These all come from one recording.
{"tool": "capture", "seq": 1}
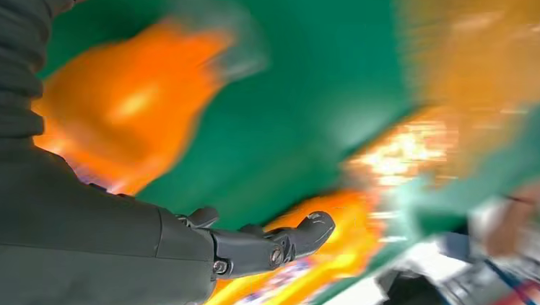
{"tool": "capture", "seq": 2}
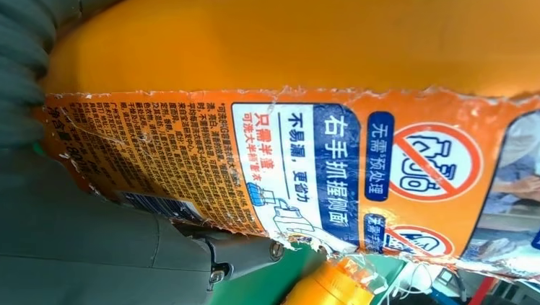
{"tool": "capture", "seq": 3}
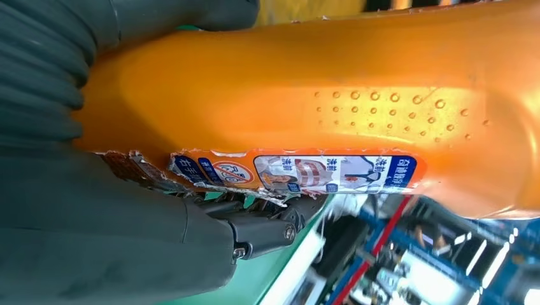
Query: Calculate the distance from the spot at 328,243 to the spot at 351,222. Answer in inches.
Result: 4.0 inches
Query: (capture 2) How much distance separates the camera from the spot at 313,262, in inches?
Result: 14.4 inches
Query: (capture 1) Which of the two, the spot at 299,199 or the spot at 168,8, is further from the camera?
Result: The spot at 299,199
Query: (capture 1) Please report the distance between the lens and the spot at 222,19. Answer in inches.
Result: 7.8 inches
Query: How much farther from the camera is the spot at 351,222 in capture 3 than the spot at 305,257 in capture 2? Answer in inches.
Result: 20.5 inches
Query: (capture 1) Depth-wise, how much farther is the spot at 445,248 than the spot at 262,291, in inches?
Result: 16.0 inches
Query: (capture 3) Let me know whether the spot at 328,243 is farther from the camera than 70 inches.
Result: No
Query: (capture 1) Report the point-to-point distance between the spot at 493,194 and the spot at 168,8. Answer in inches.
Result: 28.0 inches
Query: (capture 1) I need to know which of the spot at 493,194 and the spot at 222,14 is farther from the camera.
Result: The spot at 493,194
